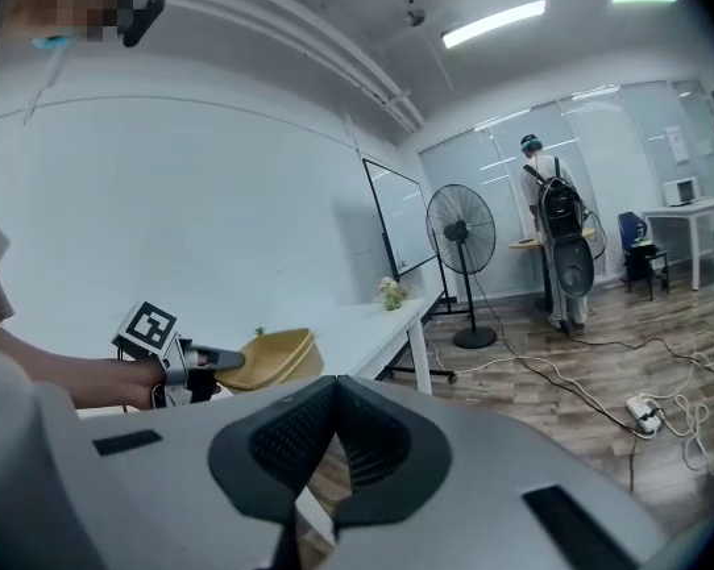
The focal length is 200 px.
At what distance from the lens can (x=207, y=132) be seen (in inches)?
29.58

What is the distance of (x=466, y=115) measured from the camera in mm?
2275

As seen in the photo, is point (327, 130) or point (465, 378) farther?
point (327, 130)

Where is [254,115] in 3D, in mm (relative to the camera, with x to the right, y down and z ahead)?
(-676, -1167, 999)

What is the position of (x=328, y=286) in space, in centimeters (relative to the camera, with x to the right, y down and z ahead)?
(-19.0, 0.9, 133.1)

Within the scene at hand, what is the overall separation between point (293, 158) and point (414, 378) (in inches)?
76.81

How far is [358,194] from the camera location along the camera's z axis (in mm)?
1813

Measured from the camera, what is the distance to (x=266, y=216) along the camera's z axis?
102.3 centimetres

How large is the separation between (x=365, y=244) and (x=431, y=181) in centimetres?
207.5

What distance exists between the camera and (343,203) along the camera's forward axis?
159.3 centimetres

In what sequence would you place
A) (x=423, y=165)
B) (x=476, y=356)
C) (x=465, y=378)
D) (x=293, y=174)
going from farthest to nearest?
(x=423, y=165)
(x=476, y=356)
(x=465, y=378)
(x=293, y=174)

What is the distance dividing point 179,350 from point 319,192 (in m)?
1.428

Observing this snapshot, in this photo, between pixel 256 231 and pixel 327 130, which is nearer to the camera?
pixel 256 231

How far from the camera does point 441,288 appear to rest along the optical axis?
3302mm

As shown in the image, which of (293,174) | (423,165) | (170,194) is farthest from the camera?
(423,165)

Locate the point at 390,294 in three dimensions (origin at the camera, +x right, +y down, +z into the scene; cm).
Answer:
(15.2, 4.2, 90.4)

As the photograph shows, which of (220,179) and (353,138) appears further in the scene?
(353,138)

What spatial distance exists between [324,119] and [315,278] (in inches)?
65.07

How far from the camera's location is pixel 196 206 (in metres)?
0.722

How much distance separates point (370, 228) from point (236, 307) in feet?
4.592

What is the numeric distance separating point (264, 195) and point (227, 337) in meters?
0.805

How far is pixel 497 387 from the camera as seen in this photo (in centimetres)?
115.8

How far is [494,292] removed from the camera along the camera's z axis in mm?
2793
